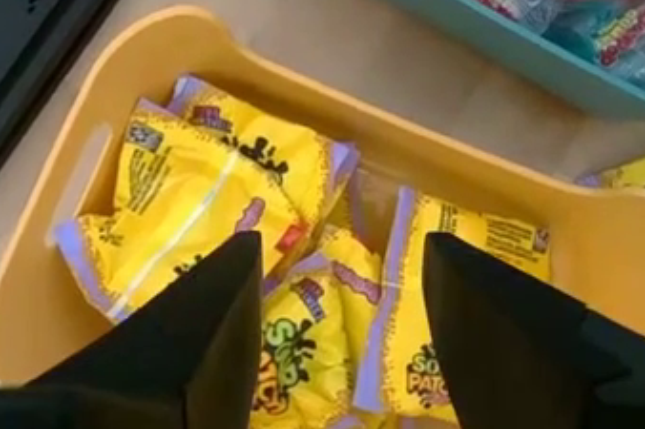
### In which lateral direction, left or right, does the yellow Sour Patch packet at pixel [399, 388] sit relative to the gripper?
right

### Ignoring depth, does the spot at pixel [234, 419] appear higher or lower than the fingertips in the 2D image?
lower

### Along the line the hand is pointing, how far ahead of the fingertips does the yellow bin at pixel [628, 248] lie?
approx. 9.0 centimeters

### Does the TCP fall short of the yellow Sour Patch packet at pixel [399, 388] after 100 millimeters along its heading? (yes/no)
no

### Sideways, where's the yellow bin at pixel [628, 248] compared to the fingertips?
right 10.1 centimeters

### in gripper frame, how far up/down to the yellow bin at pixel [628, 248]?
down 4.8 centimeters

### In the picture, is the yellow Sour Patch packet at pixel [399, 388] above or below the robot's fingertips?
below

